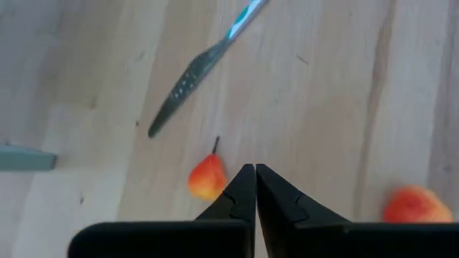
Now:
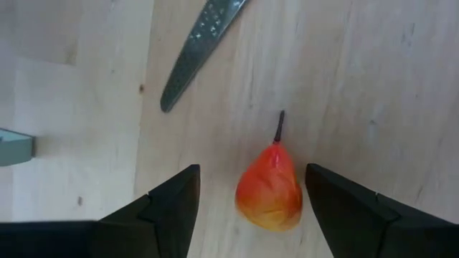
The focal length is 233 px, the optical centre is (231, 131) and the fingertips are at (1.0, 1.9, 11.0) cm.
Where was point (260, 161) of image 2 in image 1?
[203, 163]
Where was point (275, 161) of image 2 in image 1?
[211, 162]
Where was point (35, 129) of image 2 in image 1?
[58, 149]
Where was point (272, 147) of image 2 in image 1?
[210, 155]
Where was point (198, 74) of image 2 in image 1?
[172, 116]
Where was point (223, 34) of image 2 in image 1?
[188, 95]
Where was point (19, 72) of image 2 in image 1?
[54, 112]
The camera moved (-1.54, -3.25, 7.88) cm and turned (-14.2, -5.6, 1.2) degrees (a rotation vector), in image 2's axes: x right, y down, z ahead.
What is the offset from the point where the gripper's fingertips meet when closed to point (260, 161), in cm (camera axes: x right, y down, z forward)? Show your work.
In image 1: (203, 163)
Lens distortion: small
With the camera's turn undone = (203, 163) rotated by (14.2, 5.6, -1.2) degrees = (226, 105)
Disparity in y = 105 - 161 = -56 px
Pixels from centre = 105 - 131 = -26 px
Depth = (focal length * move down - pixels from centre * move ahead) / disparity = (233 * (-3.25) - (-26) * 7.88) / (-56) = (-757.25 - (-204.88)) / (-56) = -552.37 / (-56) = 9.9 cm
Right of the camera = (x - centre x) * depth / focal length = (260 - 231) * 9.9 / 233 = 1.2 cm
Down from the camera = (y - centre y) * depth / focal length = (161 - 131) * 9.9 / 233 = 1.3 cm
From the fingertips = (right, down, depth) - fingertips = (1.2, 1.3, 9.9) - (1.0, 1.9, 11.0) = (0.2, -0.6, -1.1) cm
Between the fingers? yes
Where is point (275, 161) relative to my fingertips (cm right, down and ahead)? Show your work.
In image 1: (211, 162)
Lens distortion: small
With the camera's turn undone = (211, 162) rotated by (14.2, 5.6, -1.2) degrees = (234, 104)
Disparity in y = 104 - 161 = -57 px
Pixels from centre = 104 - 131 = -27 px
Depth = (focal length * move down - pixels from centre * move ahead) / disparity = (233 * (-3.25) - (-27) * 7.88) / (-57) = (-757.25 - (-212.76)) / (-57) = -544.49 / (-57) = 9.6 cm
Right of the camera = (x - centre x) * depth / focal length = (275 - 231) * 9.6 / 233 = 1.8 cm
Down from the camera = (y - centre y) * depth / focal length = (161 - 131) * 9.6 / 233 = 1.2 cm
From the fingertips = (right, down, depth) - fingertips = (1.8, 1.2, 9.6) - (1.0, 1.9, 11.0) = (0.8, -0.7, -1.4) cm
Between the fingers? maybe
